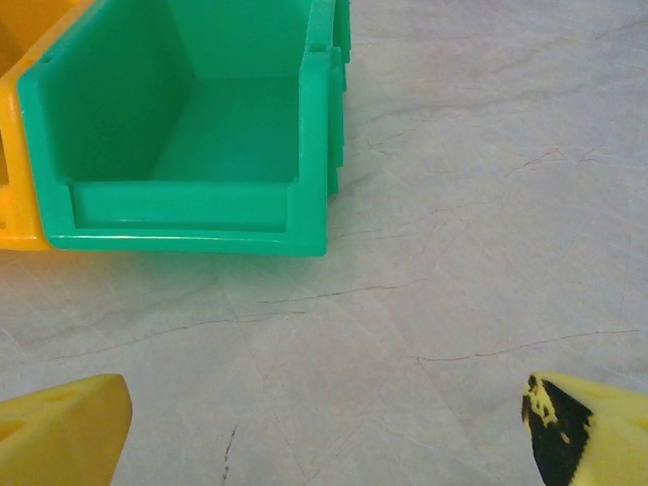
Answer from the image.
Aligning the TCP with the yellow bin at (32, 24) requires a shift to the left.
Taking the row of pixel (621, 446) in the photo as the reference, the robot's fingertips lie above it.
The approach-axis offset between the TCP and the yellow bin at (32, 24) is 23 cm.
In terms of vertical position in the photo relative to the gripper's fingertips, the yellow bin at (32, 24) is further up.
